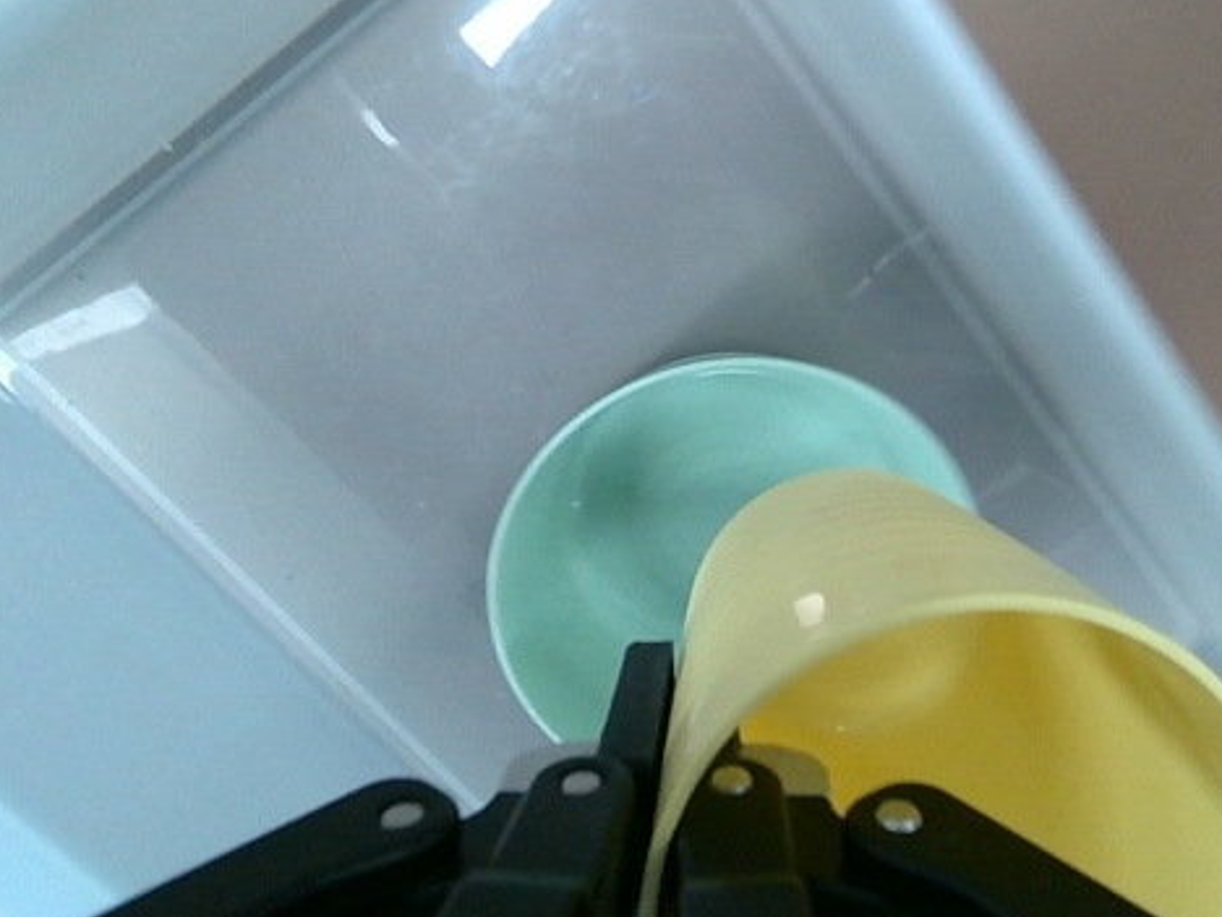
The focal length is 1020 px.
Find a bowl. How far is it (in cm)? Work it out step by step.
Position in the image: (648, 531)
Edge pixels: (492, 631), (887, 396)
Span in the image = sqrt((887 - 492)^2 + (631 - 396)^2) = 460 px
Real span ≈ 12.1 cm
Depth = focal length * real span / span in the image = 1020 * 12.1 / 460 = 26.8 cm
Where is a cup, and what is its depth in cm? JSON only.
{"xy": [998, 727], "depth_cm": 19.8}
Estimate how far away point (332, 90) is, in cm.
25.5
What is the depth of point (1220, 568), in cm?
29.9
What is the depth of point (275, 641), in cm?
29.7
